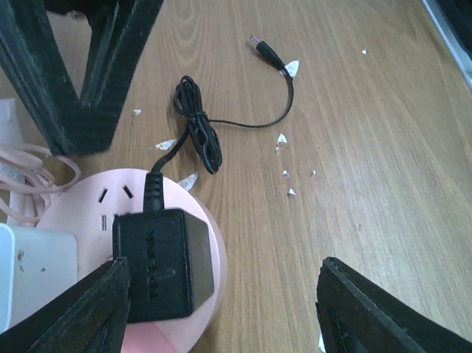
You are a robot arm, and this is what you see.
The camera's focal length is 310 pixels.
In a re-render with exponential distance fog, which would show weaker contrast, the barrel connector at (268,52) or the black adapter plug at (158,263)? the barrel connector
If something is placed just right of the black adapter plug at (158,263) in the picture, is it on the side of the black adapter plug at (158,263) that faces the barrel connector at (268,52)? yes
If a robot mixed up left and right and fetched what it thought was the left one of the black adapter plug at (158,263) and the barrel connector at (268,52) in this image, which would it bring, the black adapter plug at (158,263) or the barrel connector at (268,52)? the barrel connector
